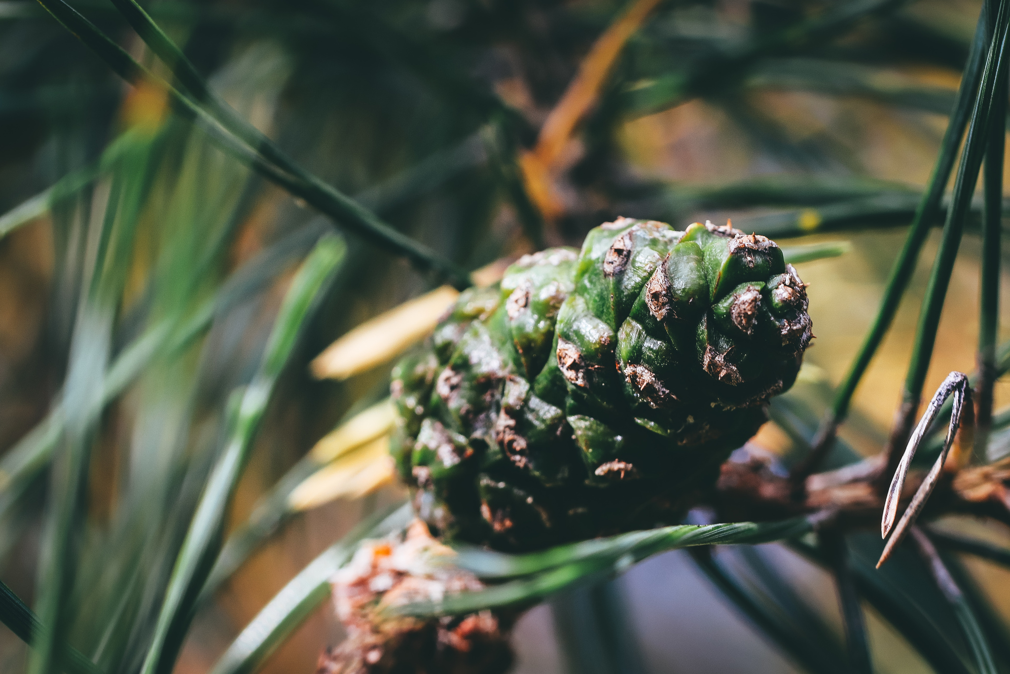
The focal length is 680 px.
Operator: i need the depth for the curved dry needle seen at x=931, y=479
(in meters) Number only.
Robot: 0.055
